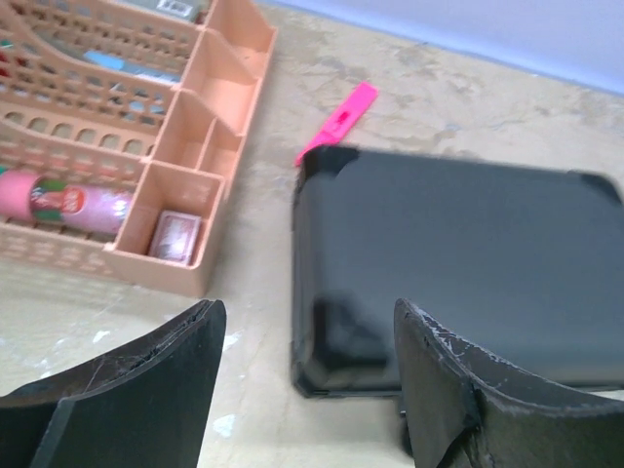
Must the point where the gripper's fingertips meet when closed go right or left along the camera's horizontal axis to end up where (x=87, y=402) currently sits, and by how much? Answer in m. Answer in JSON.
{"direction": "left", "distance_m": 0.033}

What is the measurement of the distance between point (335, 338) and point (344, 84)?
35.8 cm

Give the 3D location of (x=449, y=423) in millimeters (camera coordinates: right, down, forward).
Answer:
(27, 37, 81)

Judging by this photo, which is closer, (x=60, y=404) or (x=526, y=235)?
(x=60, y=404)

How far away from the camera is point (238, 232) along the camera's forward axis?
1.415ft

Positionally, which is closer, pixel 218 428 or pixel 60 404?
pixel 60 404

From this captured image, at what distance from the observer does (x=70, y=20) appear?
433mm

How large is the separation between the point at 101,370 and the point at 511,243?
1.178 ft

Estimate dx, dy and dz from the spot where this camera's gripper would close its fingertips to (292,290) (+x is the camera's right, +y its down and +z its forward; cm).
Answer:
(-1.7, 2.9, 26.7)

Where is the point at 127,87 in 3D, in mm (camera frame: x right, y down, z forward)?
(-169, -134, 391)

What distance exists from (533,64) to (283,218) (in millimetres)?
474

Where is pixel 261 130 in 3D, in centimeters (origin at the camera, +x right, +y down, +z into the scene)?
(-5.7, -12.0, 48.8)

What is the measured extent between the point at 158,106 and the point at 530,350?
400 mm

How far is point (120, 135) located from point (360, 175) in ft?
0.852

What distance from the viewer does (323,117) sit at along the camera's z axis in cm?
51.2

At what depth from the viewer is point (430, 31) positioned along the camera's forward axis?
1.974ft

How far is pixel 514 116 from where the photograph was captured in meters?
0.572

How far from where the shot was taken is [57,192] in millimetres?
368

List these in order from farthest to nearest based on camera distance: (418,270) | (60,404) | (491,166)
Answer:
(491,166), (418,270), (60,404)

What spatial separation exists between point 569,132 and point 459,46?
20.2cm

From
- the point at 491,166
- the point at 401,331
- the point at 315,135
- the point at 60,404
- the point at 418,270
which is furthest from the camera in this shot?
the point at 315,135

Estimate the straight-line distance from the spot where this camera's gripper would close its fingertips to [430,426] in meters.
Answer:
0.063

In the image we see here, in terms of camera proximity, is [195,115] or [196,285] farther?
[195,115]

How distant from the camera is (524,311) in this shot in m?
0.341

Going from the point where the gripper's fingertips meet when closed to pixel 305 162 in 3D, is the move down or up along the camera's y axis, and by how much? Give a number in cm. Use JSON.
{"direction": "up", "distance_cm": 9.0}

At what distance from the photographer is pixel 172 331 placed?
107 mm

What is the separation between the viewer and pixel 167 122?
1.203ft
